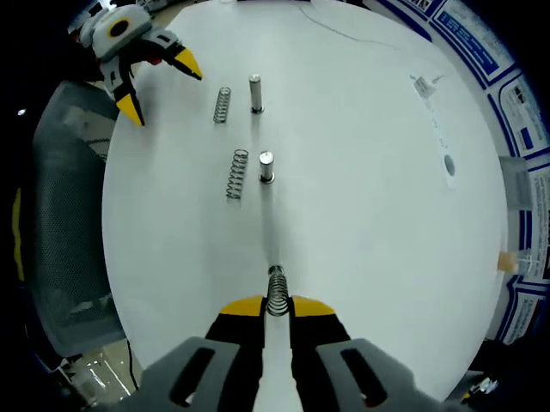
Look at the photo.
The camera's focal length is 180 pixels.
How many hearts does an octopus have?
An octopus has three hearts.

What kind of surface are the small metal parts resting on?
A smooth white tabletop.

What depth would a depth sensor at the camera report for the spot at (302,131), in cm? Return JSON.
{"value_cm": 19.9}

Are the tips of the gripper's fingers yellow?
Yes, they are yellow.

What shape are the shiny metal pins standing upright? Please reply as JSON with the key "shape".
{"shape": "cylindrical"}

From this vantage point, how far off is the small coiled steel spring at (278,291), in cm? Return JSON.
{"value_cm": 12.7}

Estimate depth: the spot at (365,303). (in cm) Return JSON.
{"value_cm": 18.7}

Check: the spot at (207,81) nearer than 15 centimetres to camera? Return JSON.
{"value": false}

